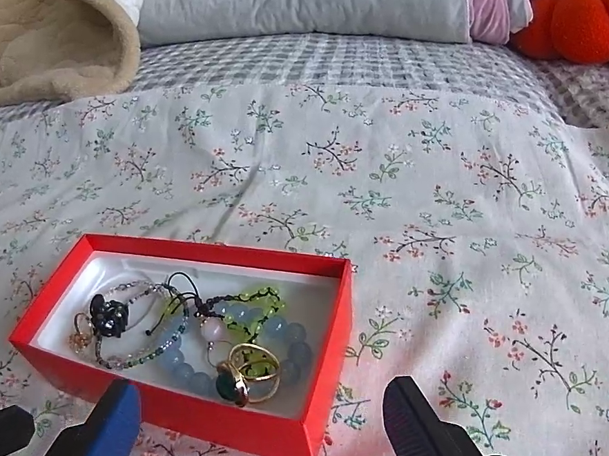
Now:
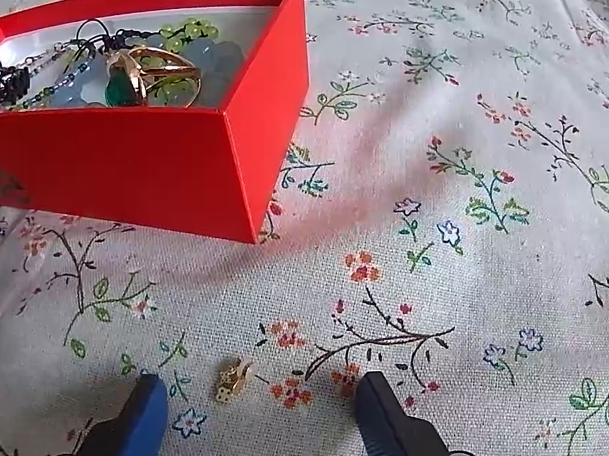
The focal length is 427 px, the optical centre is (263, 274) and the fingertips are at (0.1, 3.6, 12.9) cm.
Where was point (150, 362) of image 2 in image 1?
out of view
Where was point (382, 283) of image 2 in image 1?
out of view
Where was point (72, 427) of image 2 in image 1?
out of view
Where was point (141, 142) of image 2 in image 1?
[243, 422]
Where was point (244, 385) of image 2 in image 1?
out of view
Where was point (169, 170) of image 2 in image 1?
[260, 435]
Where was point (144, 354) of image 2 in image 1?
out of view
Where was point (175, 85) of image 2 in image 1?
[261, 369]
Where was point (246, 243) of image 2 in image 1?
out of view
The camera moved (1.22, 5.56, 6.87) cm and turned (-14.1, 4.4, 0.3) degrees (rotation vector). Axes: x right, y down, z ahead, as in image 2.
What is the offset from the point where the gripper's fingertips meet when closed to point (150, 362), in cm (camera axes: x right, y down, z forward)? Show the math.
Same point in image 1: out of view, so can't triangulate
Depth: about 12.5 cm
Right of the camera: about -3.4 cm
Down from the camera: about 2.7 cm
Offset = (right, down, depth) - fingertips = (-3.4, 2.7, 12.5) - (0.1, 3.6, 12.9) = (-3.5, -0.9, -0.4) cm
Between the fingers? maybe
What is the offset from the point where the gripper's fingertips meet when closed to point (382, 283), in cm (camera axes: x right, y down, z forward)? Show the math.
Same point in image 1: out of view, so can't triangulate
Depth: about 12.9 cm
Right of the camera = (x - centre x) * depth / focal length = (382 - 263) * 12.9 / 427 = 3.6 cm
Down from the camera = (y - centre y) * depth / focal length = (283 - 274) * 12.9 / 427 = 0.3 cm
Offset = (right, down, depth) - fingertips = (3.6, 0.3, 12.9) - (0.1, 3.6, 12.9) = (3.5, -3.3, 0.0) cm
Between the fingers? no
